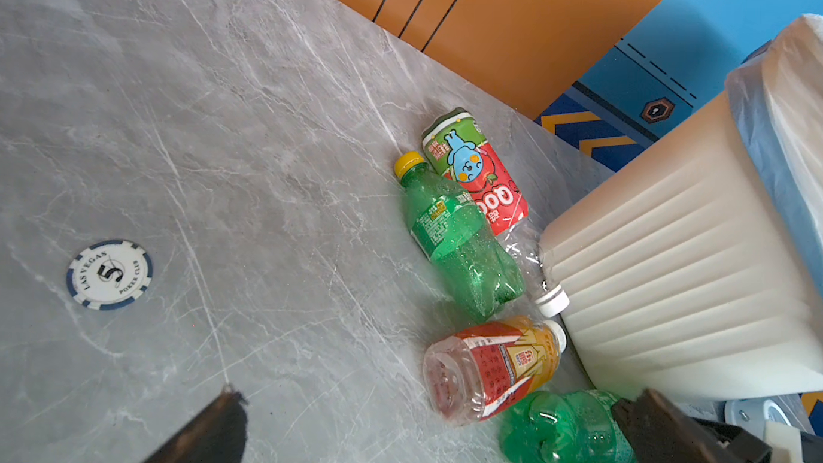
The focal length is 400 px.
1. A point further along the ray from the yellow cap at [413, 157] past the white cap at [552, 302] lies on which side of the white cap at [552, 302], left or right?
right
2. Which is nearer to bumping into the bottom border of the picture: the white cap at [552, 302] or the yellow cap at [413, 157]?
the white cap
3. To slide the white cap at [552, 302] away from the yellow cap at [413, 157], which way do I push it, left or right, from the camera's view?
right
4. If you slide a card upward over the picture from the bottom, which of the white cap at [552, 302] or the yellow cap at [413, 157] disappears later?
the yellow cap
